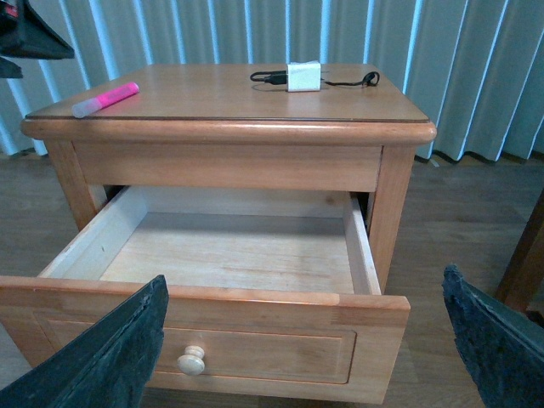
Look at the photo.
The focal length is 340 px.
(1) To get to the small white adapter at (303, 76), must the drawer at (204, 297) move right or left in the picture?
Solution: right
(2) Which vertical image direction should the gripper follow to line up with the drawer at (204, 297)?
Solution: down
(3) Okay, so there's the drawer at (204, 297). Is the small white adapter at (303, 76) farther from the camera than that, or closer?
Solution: farther
